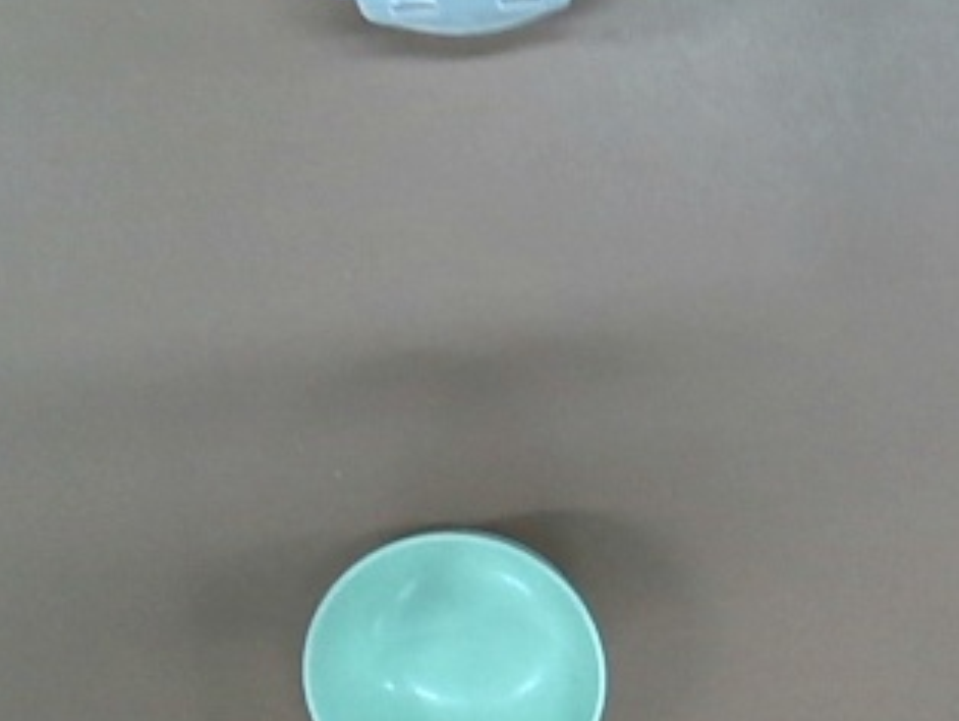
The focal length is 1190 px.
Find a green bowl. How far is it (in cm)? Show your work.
Position in the image: (456, 670)
Edge pixels: (303, 675), (606, 675)
Apparent span = 606 - 303 = 303 px
Actual span ≈ 13.7 cm
Distance = focal length · actual span / apparent span = 1190 · 13.7 / 303 = 53.8 cm
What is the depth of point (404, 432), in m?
0.556
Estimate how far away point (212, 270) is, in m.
0.536
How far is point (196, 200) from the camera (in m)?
0.529
